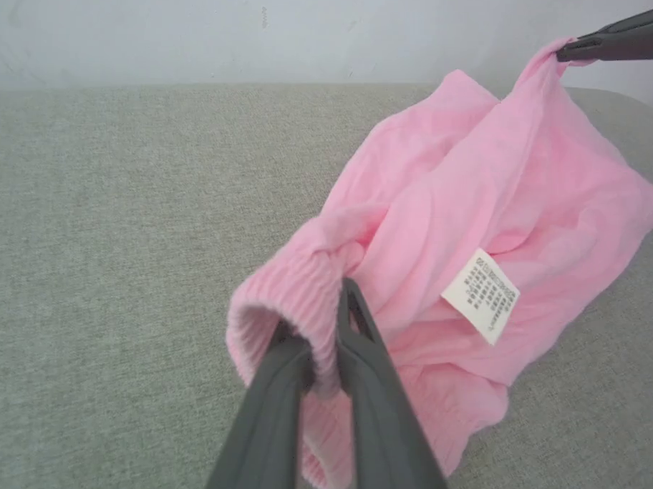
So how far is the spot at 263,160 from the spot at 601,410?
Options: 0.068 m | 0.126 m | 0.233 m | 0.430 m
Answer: 0.233 m
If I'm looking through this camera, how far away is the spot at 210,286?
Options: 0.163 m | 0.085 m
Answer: 0.163 m
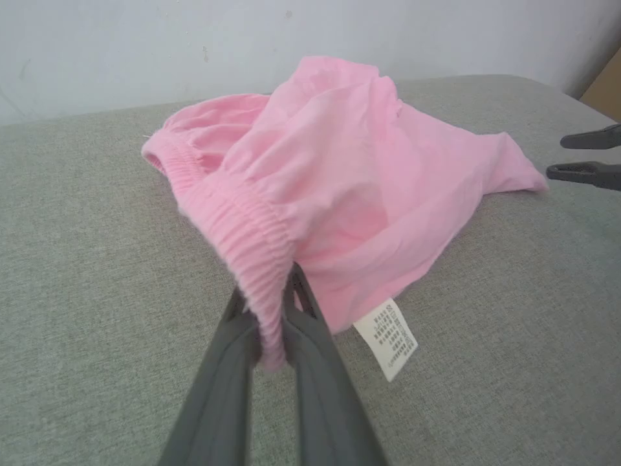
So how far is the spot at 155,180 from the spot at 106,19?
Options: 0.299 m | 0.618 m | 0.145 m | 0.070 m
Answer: 0.299 m
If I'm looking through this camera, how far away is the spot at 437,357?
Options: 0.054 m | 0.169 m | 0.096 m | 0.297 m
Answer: 0.169 m
